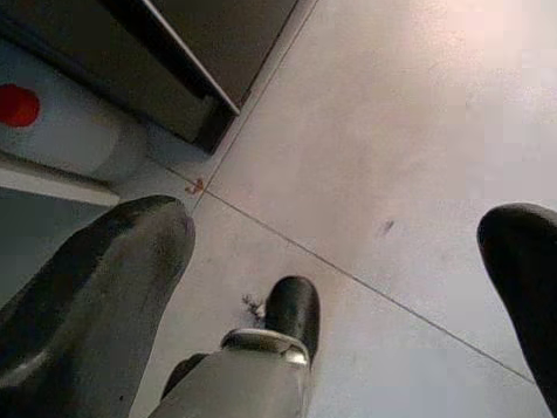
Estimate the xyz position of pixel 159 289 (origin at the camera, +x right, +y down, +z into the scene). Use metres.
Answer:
(-0.022, 0.015, 0.091)

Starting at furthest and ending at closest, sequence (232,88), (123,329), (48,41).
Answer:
(232,88), (48,41), (123,329)

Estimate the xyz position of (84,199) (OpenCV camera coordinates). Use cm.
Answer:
(-24.2, -1.3, 60.4)

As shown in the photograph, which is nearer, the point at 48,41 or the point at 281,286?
the point at 48,41

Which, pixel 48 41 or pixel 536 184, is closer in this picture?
pixel 48 41

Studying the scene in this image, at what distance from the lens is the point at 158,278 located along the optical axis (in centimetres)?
9.0

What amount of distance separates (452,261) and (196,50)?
0.403m

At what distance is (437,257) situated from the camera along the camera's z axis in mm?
606

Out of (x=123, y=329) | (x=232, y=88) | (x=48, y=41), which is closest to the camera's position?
(x=123, y=329)

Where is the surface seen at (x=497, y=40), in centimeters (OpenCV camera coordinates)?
(29.6, -22.7, 61.2)

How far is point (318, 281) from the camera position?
631mm

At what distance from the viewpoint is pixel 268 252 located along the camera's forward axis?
64.5cm

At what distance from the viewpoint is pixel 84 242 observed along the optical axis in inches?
2.91

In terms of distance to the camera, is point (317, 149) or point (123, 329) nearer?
point (123, 329)

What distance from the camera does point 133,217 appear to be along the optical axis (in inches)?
3.29

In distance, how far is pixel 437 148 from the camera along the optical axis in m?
0.614

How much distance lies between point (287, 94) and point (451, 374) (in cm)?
42.2

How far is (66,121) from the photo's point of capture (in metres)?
0.494

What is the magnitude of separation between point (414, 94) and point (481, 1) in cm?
16.0

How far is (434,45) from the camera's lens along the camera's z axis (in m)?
0.625

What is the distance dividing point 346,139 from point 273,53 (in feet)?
0.547

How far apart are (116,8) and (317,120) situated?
1.159ft

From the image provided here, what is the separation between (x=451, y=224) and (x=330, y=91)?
0.786ft
